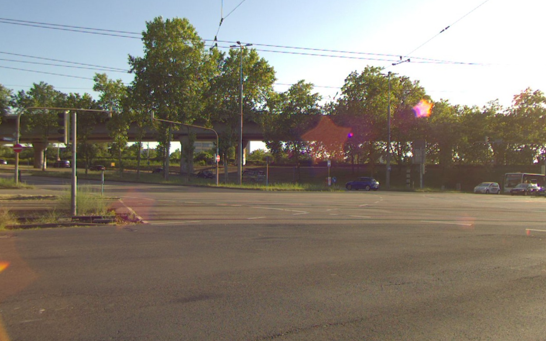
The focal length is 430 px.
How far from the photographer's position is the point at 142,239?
855 centimetres

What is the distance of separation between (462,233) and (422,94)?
72.1 metres

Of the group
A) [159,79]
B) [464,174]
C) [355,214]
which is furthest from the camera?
[464,174]

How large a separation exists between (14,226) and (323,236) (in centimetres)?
708

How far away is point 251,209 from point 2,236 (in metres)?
8.88

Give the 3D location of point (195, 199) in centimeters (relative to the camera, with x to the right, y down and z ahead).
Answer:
(-360, 131, 1967)

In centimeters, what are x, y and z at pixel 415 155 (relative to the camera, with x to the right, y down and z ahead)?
(1769, -179, 5456)

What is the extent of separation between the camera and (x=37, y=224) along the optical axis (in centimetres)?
1018

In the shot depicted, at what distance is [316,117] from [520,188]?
116 ft

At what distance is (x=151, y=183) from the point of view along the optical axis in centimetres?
3743

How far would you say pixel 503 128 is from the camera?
260 feet

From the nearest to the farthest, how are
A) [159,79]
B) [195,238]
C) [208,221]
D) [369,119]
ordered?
[195,238] < [208,221] < [159,79] < [369,119]

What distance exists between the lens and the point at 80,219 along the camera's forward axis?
1187cm

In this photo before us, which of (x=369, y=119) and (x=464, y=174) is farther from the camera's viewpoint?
(x=464, y=174)

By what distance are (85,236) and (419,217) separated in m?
10.5

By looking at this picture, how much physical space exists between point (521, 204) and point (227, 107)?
38552 millimetres

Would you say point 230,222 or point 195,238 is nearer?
point 195,238

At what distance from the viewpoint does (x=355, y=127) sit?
66.2 m

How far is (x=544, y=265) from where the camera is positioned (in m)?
7.36

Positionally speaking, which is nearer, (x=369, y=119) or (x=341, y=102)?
(x=369, y=119)

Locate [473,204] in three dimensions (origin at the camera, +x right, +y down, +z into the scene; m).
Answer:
(9.74, 1.59, 21.51)

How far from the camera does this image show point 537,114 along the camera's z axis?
8151cm

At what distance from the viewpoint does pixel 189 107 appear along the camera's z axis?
54.1 metres
